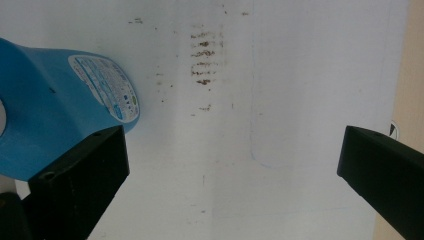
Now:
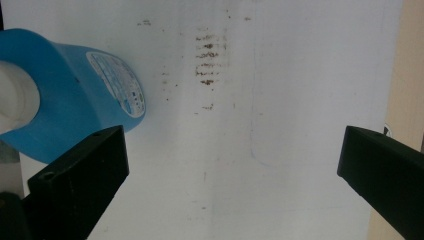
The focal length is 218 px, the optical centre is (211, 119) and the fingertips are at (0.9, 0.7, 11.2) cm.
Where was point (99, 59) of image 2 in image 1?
[85, 63]
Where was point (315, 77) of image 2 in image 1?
[317, 74]
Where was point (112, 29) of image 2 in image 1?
[102, 29]
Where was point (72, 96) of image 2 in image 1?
[47, 108]
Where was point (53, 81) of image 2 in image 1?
[22, 93]
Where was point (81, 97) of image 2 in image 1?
[58, 108]
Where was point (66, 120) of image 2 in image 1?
[42, 134]
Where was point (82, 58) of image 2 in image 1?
[63, 64]
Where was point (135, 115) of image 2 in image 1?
[127, 120]
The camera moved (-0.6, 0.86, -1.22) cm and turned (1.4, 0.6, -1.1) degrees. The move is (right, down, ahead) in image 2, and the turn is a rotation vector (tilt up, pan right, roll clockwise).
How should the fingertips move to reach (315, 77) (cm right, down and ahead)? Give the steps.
In image 1: (317, 74)
Lens distortion: small
Corrected for the turn = (317, 74) rotated by (-1.4, -0.6, 1.1) degrees = (314, 82)
Shift in y = 82 − 77 = 5 px, too small to triangulate
Estimated depth ≈ 29.4 cm
Right of the camera = (x − centre x) × depth ÷ focal length = (315 − 211) × 29.4 ÷ 218 = 14.0 cm
Down from the camera = (y − centre y) × depth ÷ focal length = (77 − 119) × 29.4 ÷ 218 = -5.7 cm
From the fingertips = (right, down, depth) − fingertips = (14.0, -5.7, 29.4) − (0.9, 0.7, 11.2) = (13.1, -6.4, 18.2) cm
Is that point where the fingertips would close? no
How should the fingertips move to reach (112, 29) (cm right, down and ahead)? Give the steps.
In image 1: (102, 29)
Lens distortion: small
Corrected for the turn = (102, 29) rotated by (-1.4, -0.6, 1.1) degrees = (102, 33)
Shift in x = 102 − 112 = -10 px
Pixels from centre = 102 − 211 = -109 px
Depth = (focal length × move right − pixels from centre × move ahead) ÷ shift = (218 × (-0.6) − (-109) × (-1.22)) ÷ (-10) = (-130.8 − 132.98) ÷ (-10) = -263.78 ÷ (-10) = 26.4 cm
Right of the camera ≈ -12.1 cm
Down from the camera ≈ -11.0 cm
From the fingertips = (right, down, depth) − fingertips = (-12.1, -11.0, 26.4) − (0.9, 0.7, 11.2) = (-13.0, -11.7, 15.2) cm
Is that point where the fingertips would close? no
